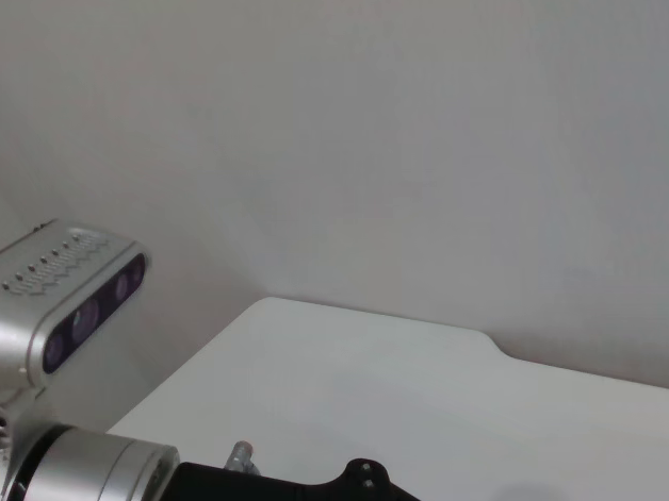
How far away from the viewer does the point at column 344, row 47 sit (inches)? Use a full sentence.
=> The camera is separated from the point at column 344, row 47 by 18in.
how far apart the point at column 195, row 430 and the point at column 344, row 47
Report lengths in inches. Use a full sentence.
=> The point at column 344, row 47 lies at a distance from the point at column 195, row 430 of about 17in.
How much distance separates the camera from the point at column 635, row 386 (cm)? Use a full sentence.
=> The camera sees the point at column 635, row 386 at a depth of 44cm.
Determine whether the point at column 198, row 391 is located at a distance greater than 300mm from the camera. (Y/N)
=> Y
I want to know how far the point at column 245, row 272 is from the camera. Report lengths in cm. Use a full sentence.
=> The point at column 245, row 272 is at a depth of 85cm.
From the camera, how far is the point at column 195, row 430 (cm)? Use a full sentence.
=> The point at column 195, row 430 has a depth from the camera of 67cm.
